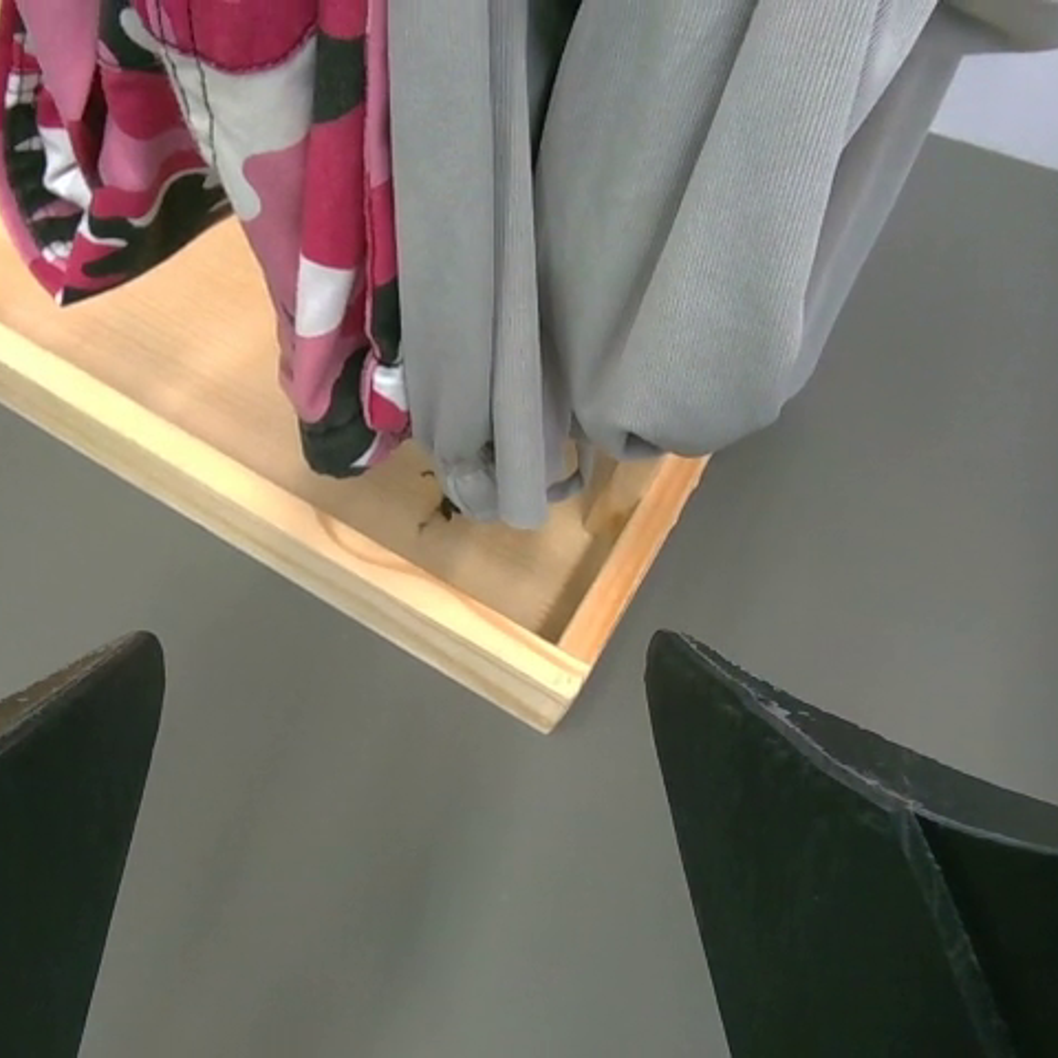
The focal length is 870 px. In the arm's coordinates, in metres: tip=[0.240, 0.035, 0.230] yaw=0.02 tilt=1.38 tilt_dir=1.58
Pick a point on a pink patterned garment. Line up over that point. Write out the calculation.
Pink patterned garment: at (144, 120)
Spot straight below the gripper: (382, 858)
Gap right in the picture ≈ -0.067 m
Gap up in the picture ≈ 0.143 m
Picture right, in the arm's axes = (cos(yaw), sin(yaw)) = (cos(0.02), sin(0.02)) = (1.000, 0.020)
Picture up, in the arm's axes = (-sin(yaw), cos(yaw)) = (-0.020, 1.000)
Move = gap right × picture right + gap up × picture up = -0.067 × (1.000, 0.020) + 0.143 × (-0.020, 1.000) = (-0.070, 0.142) m
New position = tip + move = (0.240, 0.035) + (-0.070, 0.142) = (0.170, 0.177) m
Distance to move = √((-0.070)² + 0.142²) = 0.158 m
Lined up before the move (within 0.02 m)? 0.158 ≥ 0.02, so no
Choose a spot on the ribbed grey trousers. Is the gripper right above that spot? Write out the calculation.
Ribbed grey trousers: at (613, 166)
Spot straight below the gripper: (382, 858)
Gap right in the picture ≈ 0.043 m
Gap up in the picture ≈ 0.104 m
Picture right, in the arm's axes = (cos(yaw), sin(yaw)) = (cos(0.02), sin(0.02)) = (1.000, 0.020)
Picture up, in the arm's axes = (-sin(yaw), cos(yaw)) = (-0.020, 1.000)
Move = gap right × picture right + gap up × picture up = 0.043 × (1.000, 0.020) + 0.104 × (-0.020, 1.000) = (0.041, 0.105) m
New position = tip + move = (0.240, 0.035) + (0.041, 0.105) = (0.281, 0.140) m
Distance to move = √(0.041² + 0.105²) = 0.113 m
Lined up (within 0.02 m)? 0.113 ≥ 0.02, so no
